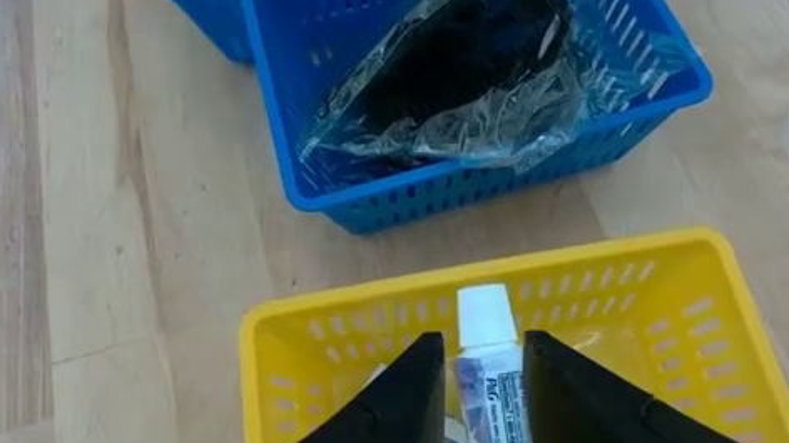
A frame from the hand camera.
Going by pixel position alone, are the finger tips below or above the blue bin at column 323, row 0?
Below.
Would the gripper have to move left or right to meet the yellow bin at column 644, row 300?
Right.
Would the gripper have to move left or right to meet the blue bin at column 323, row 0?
Left.
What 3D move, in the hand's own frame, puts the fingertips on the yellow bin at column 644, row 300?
0.067 metres right; 0.027 metres down; 0.083 metres forward.
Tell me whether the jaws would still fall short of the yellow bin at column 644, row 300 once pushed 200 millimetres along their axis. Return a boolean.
False
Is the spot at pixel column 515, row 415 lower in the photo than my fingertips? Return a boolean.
True.
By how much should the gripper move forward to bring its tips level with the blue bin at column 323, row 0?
0.159 metres.
